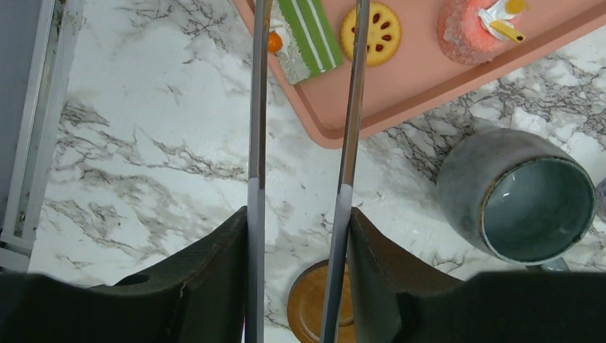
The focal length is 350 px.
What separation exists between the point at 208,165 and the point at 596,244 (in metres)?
0.377

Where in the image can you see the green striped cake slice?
[306, 29]

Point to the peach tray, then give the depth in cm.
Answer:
[422,85], 26.9 cm

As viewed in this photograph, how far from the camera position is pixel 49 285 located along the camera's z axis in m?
0.038

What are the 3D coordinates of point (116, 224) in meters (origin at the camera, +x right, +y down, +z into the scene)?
(-0.176, 0.050, 0.332)

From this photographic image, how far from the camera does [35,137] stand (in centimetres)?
32.3

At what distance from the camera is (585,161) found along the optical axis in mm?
300

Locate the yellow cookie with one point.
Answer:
[370,33]

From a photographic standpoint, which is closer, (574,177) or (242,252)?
(242,252)

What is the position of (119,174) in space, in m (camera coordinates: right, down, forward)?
(-0.166, 0.003, 0.318)

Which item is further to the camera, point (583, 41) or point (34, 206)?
point (34, 206)

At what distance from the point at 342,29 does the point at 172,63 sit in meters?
0.142

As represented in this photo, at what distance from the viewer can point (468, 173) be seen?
0.791ft

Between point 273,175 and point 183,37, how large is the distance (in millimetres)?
136

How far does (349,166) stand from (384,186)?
0.192m

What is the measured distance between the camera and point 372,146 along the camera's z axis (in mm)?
303

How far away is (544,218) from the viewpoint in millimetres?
264

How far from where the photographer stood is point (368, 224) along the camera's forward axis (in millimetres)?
120

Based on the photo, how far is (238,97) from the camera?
0.968 ft

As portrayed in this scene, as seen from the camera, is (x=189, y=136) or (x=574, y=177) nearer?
(x=574, y=177)
